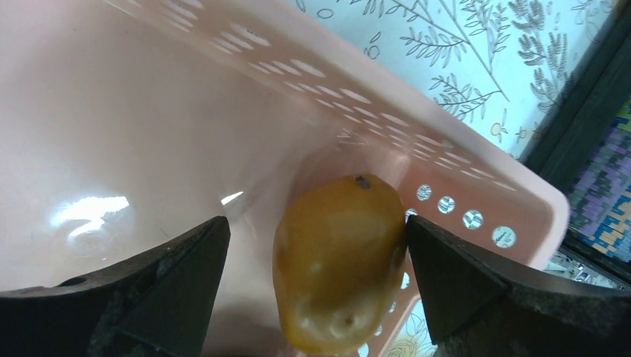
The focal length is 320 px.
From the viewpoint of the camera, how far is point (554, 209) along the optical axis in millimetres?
115

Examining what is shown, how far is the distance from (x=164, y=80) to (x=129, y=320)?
0.297ft

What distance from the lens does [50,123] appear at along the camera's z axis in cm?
11.6

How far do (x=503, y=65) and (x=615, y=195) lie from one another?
0.358ft

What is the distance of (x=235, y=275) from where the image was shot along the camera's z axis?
0.550 ft

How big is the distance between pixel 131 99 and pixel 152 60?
1.7cm

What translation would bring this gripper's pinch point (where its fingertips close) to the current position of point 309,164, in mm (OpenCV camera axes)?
(-4, -27, 13)

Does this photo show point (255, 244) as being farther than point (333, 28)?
Yes

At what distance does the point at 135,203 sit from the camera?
0.136 m

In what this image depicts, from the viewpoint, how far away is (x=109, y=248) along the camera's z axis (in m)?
0.139

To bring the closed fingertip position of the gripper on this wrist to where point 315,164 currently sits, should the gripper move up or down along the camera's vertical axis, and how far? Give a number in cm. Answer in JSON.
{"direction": "up", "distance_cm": 2.7}

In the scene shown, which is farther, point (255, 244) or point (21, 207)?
point (255, 244)

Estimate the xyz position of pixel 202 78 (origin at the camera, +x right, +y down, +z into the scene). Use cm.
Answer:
(-4.8, -4.2, 13.1)

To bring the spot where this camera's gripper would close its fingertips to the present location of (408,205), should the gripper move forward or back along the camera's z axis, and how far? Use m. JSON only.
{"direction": "forward", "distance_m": 0.028}

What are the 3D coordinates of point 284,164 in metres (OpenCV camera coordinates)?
(-0.017, -0.009, 0.158)

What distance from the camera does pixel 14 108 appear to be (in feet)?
0.362

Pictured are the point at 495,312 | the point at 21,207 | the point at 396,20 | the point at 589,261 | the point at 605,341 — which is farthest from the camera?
the point at 589,261

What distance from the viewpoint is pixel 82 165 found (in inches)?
4.89

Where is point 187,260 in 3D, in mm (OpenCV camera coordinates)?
(-42, 25, 103)

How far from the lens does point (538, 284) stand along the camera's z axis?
0.220 feet

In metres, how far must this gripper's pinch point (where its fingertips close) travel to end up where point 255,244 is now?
0.038

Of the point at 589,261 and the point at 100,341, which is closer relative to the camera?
the point at 100,341

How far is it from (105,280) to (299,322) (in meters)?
0.074

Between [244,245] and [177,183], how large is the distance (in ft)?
0.150

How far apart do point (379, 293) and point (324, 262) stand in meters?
0.028

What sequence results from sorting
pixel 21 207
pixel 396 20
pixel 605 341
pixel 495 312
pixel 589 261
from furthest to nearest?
pixel 589 261 > pixel 396 20 > pixel 21 207 > pixel 495 312 > pixel 605 341

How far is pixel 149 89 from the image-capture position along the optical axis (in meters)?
0.125
